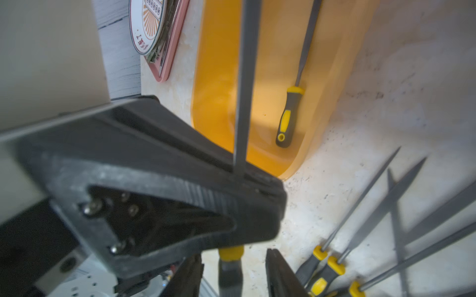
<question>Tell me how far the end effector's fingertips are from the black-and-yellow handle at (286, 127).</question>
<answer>5.4 inches</answer>
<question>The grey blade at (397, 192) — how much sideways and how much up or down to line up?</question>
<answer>5.2 inches to the right, 0.1 inches up</answer>
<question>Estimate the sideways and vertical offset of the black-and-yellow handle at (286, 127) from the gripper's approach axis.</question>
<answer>2.3 inches to the right, 1.1 inches up</answer>
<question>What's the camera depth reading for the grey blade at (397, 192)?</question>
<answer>5.4 inches</answer>
